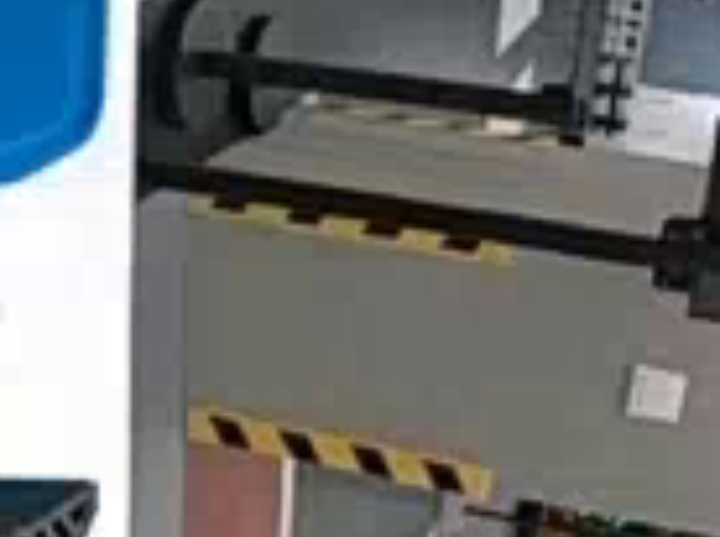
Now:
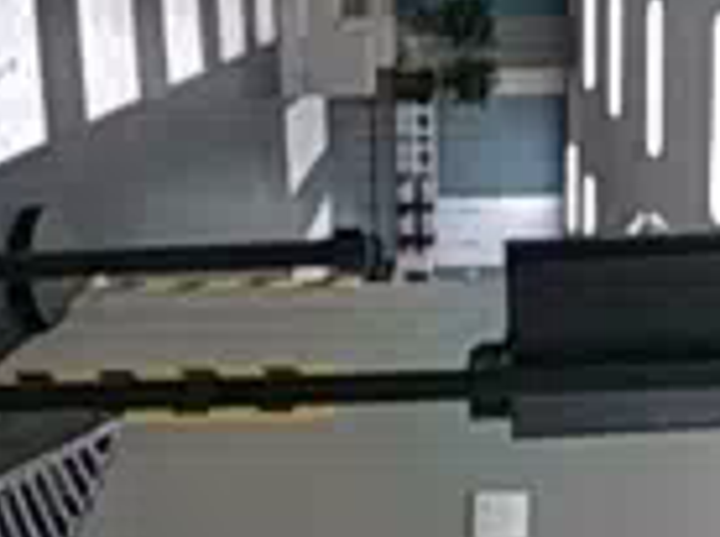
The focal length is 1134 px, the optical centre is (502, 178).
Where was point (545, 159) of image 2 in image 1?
out of view
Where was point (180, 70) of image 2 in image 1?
out of view
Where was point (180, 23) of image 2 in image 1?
out of view
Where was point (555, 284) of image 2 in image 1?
out of view
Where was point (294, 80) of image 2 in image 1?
out of view
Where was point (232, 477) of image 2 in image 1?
[408, 303]
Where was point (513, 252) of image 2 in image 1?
out of view
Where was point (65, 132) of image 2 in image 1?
out of view
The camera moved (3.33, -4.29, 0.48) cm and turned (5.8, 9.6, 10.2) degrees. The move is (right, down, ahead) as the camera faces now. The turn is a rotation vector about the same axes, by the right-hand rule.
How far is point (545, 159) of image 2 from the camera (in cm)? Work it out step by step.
In image 1: out of view, so can't triangulate
Depth by eye ≈ 1136.9 cm
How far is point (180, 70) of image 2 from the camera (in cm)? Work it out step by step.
In image 1: out of view, so can't triangulate
Depth by eye ≈ 444.1 cm
